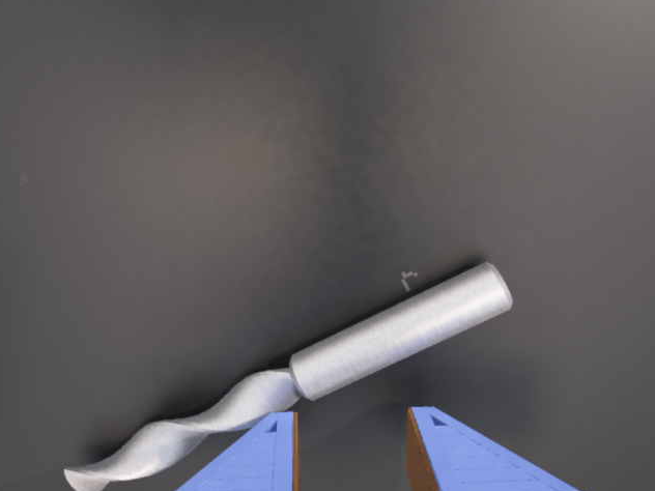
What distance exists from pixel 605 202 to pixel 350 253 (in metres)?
0.056

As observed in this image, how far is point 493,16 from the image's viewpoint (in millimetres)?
113

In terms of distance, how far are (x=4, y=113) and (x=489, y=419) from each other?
12.9cm

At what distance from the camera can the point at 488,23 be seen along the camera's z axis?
114 mm

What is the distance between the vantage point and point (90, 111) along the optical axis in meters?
0.117

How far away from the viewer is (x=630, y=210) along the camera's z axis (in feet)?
0.413

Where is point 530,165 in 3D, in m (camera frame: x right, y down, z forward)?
(0.043, -0.017, 0.122)

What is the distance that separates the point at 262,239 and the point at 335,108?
0.106 ft

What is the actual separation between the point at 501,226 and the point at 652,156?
34 mm

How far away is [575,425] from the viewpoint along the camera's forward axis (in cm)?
14.2

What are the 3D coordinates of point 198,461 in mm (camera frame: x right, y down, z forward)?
(-32, 54, 143)

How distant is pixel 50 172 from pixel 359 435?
94mm

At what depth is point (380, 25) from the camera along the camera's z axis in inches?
4.46

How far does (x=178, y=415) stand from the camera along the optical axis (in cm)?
13.9

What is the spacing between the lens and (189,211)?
0.406 ft

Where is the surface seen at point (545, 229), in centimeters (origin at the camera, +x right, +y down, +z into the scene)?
(4.7, -0.3, 12.7)

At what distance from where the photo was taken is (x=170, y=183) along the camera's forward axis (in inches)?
4.79
